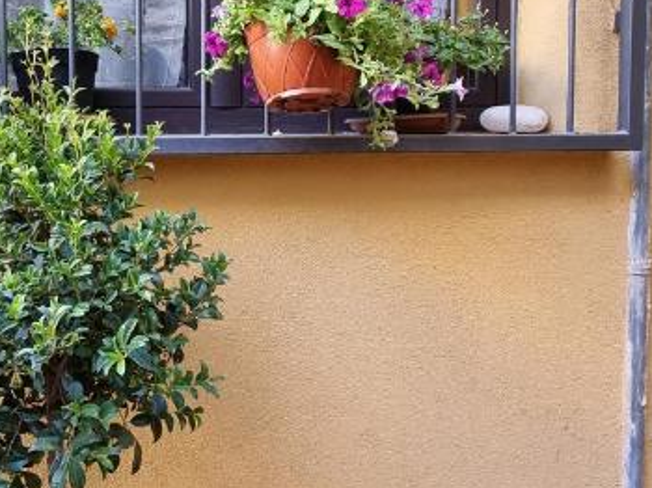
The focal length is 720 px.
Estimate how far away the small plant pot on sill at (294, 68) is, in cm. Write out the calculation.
Endpoints: (247, 53), (356, 87)
Physical size: about 19.1 cm
Apparent size = sqrt((356 - 247)^2 + (87 - 53)^2) = 114 px
Distance = focal length * physical size / apparent size = 720 * 19.1 / 114 = 120.6 cm
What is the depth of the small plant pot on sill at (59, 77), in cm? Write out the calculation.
Endpoints: (9, 62), (97, 73)
Physical size: about 18.3 cm
Apparent size = sqrt((97 - 9)^2 + (73 - 62)^2) = 89 px
Distance = focal length * physical size / apparent size = 720 * 18.3 / 89 = 148.0 cm
